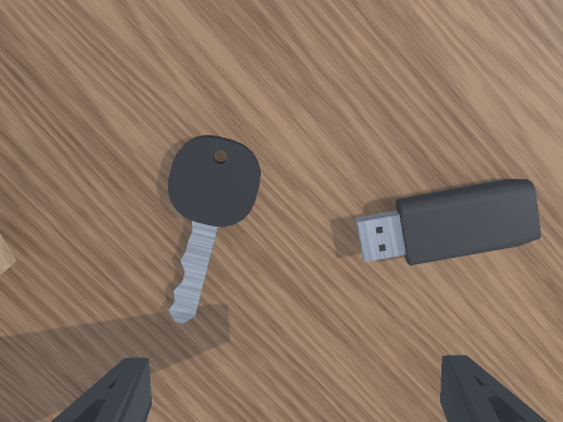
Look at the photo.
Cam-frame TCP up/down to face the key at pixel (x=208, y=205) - up
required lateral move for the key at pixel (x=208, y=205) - left
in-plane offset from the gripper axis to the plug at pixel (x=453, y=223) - 4 centimeters to the right; 2 centimeters up
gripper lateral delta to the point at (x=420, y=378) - 4 centimeters to the right
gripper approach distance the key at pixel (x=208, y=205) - 5 centimeters
